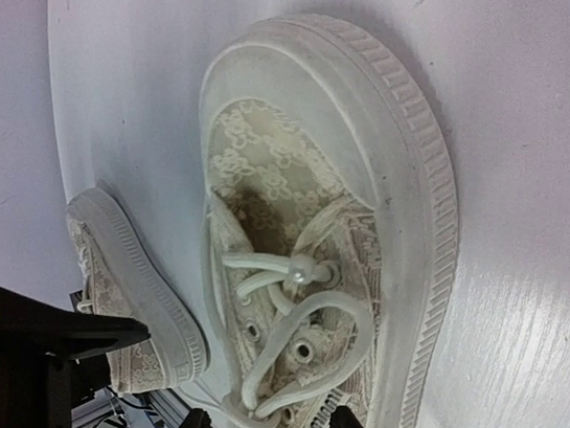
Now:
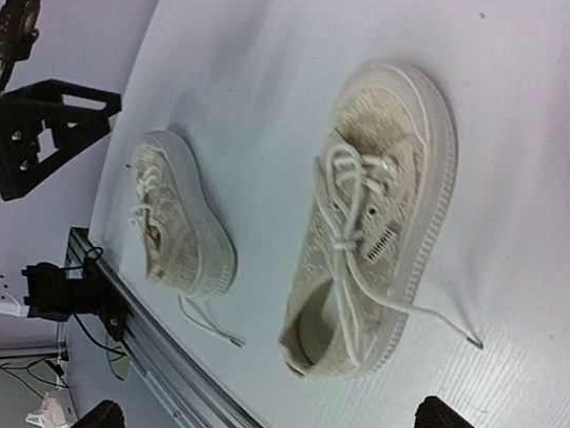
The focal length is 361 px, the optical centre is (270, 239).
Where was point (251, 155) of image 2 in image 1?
[170, 204]
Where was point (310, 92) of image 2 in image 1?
[199, 101]
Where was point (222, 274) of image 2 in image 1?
[191, 358]
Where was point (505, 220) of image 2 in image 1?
[563, 285]
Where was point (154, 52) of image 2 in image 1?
[60, 89]
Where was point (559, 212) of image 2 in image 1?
out of view
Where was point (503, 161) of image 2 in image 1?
[548, 167]
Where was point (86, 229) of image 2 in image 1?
hidden
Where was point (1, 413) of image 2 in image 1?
out of view
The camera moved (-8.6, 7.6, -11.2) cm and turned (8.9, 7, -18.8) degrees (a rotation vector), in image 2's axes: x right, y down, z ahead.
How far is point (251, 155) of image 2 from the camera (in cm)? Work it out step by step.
Same point in image 1: (170, 204)
Lens distortion: small
Corrected for the turn = (170, 204) rotated by (-8.9, -7, 18.8) degrees = (131, 220)
Disparity in x = 131 - 251 = -120 px
Pixels from centre = 131 - 270 = -139 px
Depth = (focal length * move right - pixels from centre * move ahead) / disparity = (361 * (-8.6) - (-139) * (-11.2)) / (-120) = (-3104.6 - 1556.8) / (-120) = -4661.4 / (-120) = 38.8 cm
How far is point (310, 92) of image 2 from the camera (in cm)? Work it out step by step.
Same point in image 1: (199, 101)
Lens distortion: too large to triangulate
Depth by eye: about 33.6 cm
